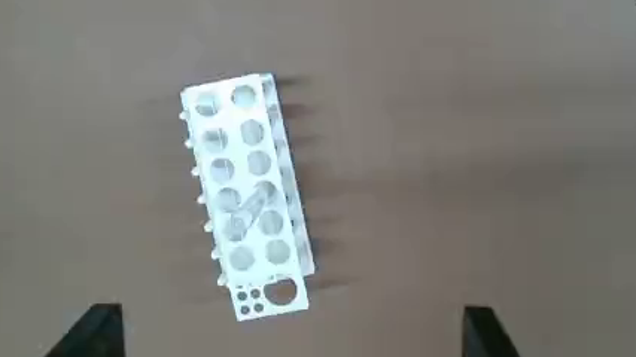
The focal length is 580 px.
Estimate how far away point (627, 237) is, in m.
0.613
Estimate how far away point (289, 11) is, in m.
0.600
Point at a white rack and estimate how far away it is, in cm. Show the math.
Position in the image: (246, 197)
Edge pixels: (224, 79), (274, 314)
Apparent size = √((274 - 224)² + (314 - 79)²) = 240 px
Actual size ≈ 22.5 cm
Depth = focal length × actual size / apparent size = 580 × 22.5 / 240 = 54.4 cm
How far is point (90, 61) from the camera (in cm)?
61.3
